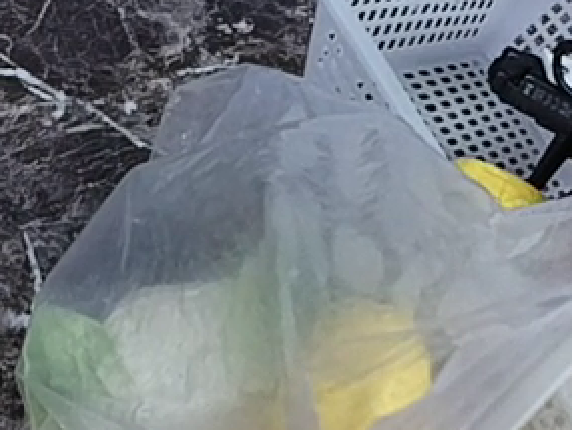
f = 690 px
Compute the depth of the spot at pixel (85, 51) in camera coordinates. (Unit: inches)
15.3 in.

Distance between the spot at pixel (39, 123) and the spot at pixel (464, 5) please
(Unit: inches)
12.2 in.

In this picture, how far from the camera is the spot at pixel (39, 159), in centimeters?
34.6 cm.

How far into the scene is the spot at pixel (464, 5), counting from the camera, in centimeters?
48.0 cm.

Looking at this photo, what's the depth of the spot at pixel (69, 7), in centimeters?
39.9 cm.

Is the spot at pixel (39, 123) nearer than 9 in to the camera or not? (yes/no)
No.

